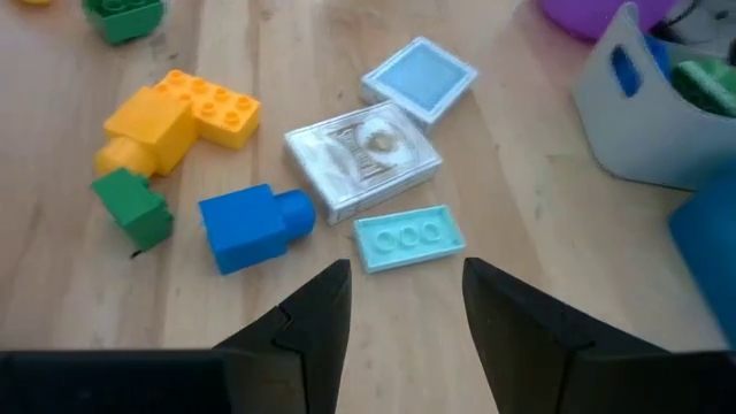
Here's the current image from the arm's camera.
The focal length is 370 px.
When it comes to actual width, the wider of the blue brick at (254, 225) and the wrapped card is the wrapped card.
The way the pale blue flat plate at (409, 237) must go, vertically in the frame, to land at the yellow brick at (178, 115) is up.
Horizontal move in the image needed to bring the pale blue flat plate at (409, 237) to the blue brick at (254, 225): left.
